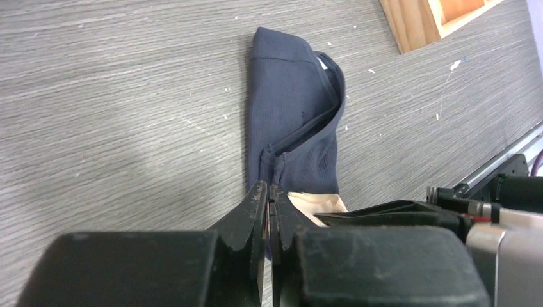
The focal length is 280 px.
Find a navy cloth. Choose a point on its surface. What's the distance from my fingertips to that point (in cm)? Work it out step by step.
Where the fingertips would meet: at (266, 188), depth ≈ 14.9 cm
Navy cloth: at (296, 103), depth ≈ 24.6 cm
Forward = object depth − fingertip depth = 24.6 − 14.9 = 9.7 cm
Right of the fingertips ≈ 2.5 cm
Down from the fingertips ≈ -6.3 cm
Straight-line distance = √(forward² + right² + down²) = √(9.7² + 2.5² + (-6.3)²) = 11.8 cm
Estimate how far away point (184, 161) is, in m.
0.205
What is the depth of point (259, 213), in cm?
9.7
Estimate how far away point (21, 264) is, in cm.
15.9
